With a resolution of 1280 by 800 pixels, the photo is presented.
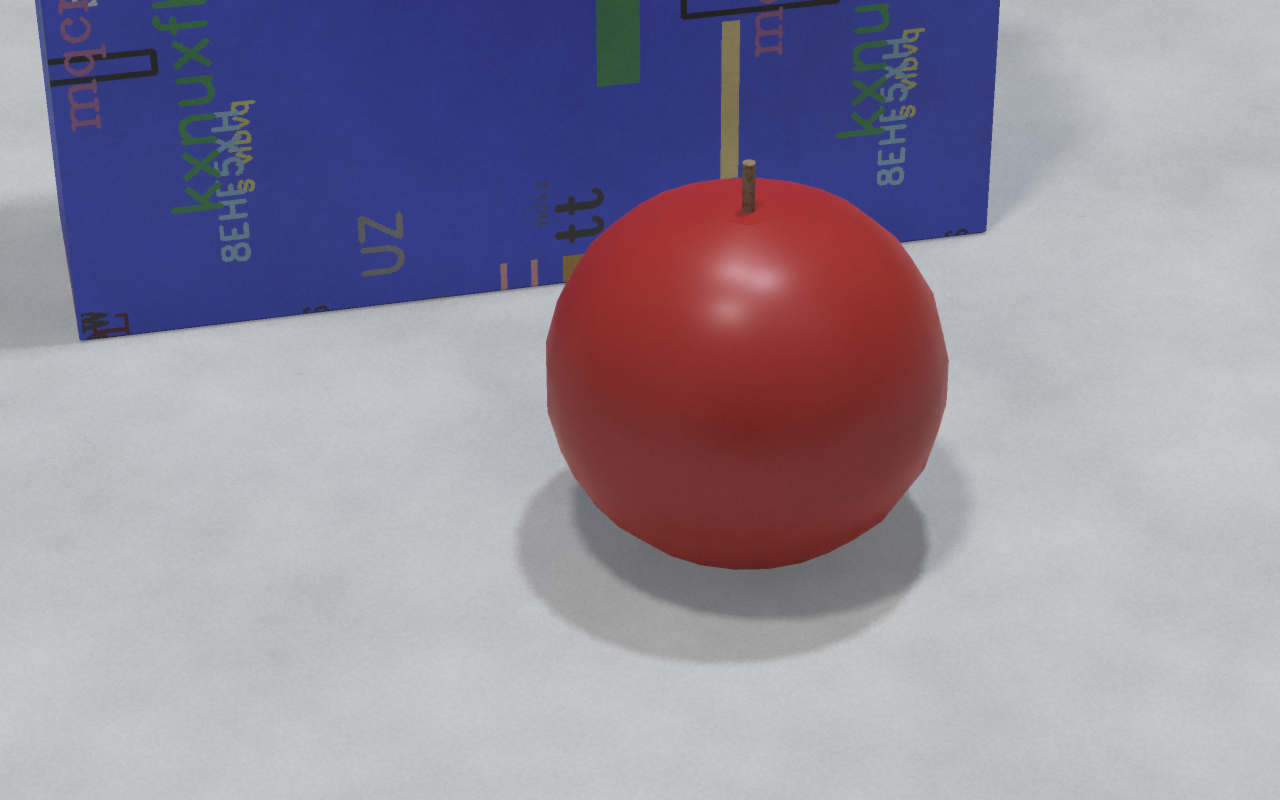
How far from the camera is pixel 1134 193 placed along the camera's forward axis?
2.524 feet

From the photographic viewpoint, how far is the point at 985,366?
0.705m

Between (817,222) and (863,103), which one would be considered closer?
(817,222)

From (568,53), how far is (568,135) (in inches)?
0.78

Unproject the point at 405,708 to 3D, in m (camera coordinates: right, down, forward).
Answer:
(-0.043, 0.057, 0.606)

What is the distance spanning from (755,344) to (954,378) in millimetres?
113

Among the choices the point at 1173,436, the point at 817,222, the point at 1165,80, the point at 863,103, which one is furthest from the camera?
the point at 1165,80

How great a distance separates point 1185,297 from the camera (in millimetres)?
729

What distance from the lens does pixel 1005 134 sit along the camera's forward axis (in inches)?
31.27

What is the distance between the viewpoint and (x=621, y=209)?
728mm

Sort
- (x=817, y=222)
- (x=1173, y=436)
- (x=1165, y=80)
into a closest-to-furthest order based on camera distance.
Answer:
(x=817, y=222) → (x=1173, y=436) → (x=1165, y=80)

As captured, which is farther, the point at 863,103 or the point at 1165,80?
the point at 1165,80

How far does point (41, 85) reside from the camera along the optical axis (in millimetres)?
819

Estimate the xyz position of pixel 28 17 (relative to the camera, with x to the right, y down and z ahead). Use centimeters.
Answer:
(-15.9, -10.0, 85.1)

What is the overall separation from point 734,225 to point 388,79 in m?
0.117

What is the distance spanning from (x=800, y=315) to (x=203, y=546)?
134 mm

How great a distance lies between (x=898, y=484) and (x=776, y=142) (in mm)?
131

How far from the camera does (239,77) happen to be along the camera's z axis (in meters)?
0.690

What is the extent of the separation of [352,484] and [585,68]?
0.354 feet

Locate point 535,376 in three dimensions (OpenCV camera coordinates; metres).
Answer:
(-0.022, -0.005, 0.703)

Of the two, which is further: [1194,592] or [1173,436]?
[1173,436]

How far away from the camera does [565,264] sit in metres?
0.732

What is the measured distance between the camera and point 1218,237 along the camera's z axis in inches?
29.59
